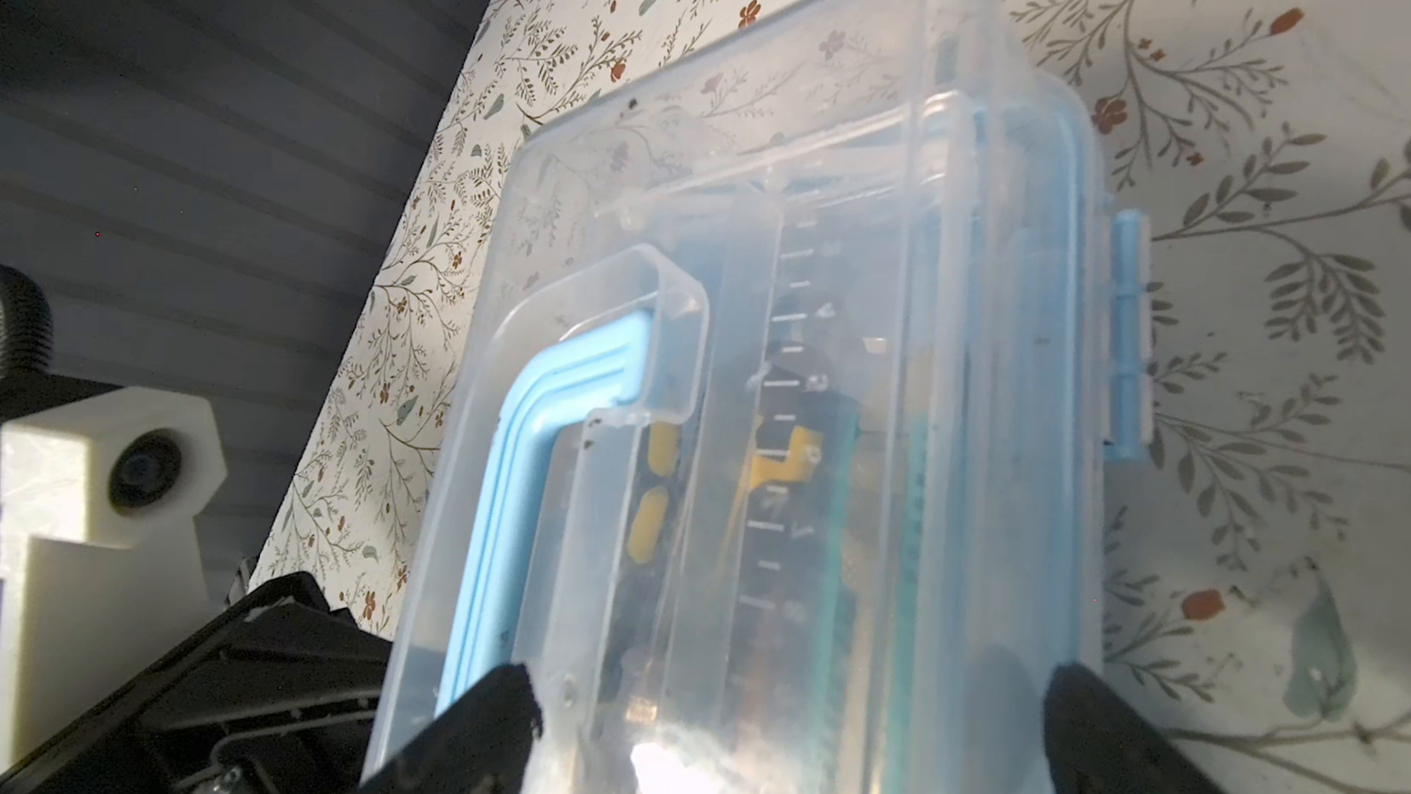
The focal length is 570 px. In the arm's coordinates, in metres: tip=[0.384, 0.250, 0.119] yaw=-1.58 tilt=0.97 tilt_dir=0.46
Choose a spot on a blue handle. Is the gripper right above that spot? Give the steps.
Blue handle: pixel (582, 378)
Spot straight below the gripper: (978, 650)
Gap right in the image ≈ -0.058 m
Gap up in the image ≈ 0.063 m
Image right, in the arm's axes = (cos(yaw), sin(yaw)) = (cos(-1.58), sin(-1.58)) = (-0.009, -1.000)
Image up, in the arm's axes = (-sin(yaw), cos(yaw)) = (1.000, -0.009)
Move = gap right × image right + gap up × image up = -0.058 × (-0.009, -1.000) + 0.063 × (1.000, -0.009) = (0.064, 0.057) m
Target = tip + move = (0.384, 0.250) + (0.064, 0.057) = (0.448, 0.307) m
Length of the move = √(0.064² + 0.057²) = 0.086 m
Lined up (within 0.02 m)? 0.086 ≥ 0.02, so no
